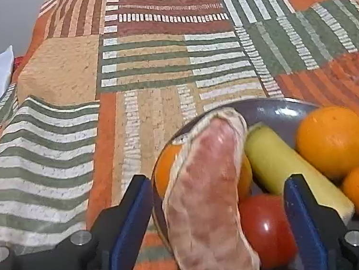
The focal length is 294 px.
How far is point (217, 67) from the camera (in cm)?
37.9
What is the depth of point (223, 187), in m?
0.15
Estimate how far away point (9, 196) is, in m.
0.19
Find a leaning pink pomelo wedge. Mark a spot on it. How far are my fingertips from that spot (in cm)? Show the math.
Where the fingertips would meet: pixel (219, 182), depth ~ 13.1 cm
Leaning pink pomelo wedge: pixel (214, 204), depth ~ 14.8 cm
Forward = object depth - fingertip depth = 14.8 - 13.1 = 1.7 cm
Right of the fingertips ~ -0.3 cm
Down from the fingertips ~ 1.7 cm
Total distance = sqrt(forward**2 + right**2 + down**2) = sqrt(1.7**2 + (-0.3)**2 + 1.7**2) = 2.4 cm
